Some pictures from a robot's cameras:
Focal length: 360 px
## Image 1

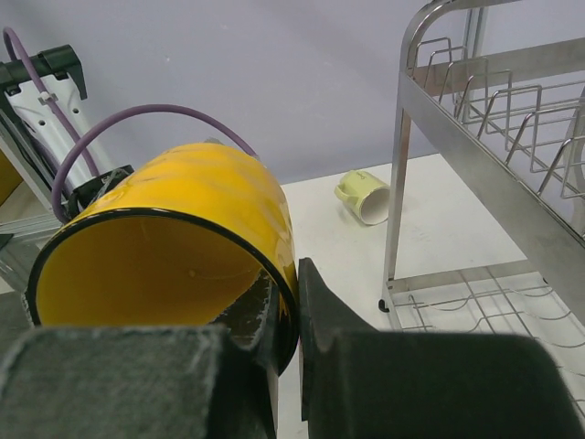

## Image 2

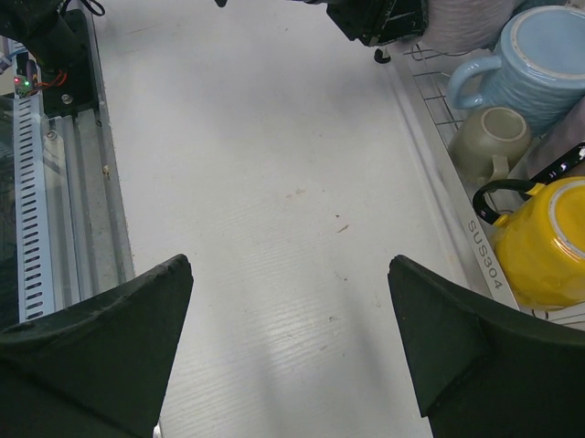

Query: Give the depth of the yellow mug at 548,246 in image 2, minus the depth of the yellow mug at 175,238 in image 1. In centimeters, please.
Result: 6.7 cm
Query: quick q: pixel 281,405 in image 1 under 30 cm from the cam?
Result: No
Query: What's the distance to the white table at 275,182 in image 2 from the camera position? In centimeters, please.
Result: 42.0 cm
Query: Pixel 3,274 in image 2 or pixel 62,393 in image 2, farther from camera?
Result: Pixel 3,274 in image 2
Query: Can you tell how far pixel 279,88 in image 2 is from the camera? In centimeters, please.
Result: 47.4 cm
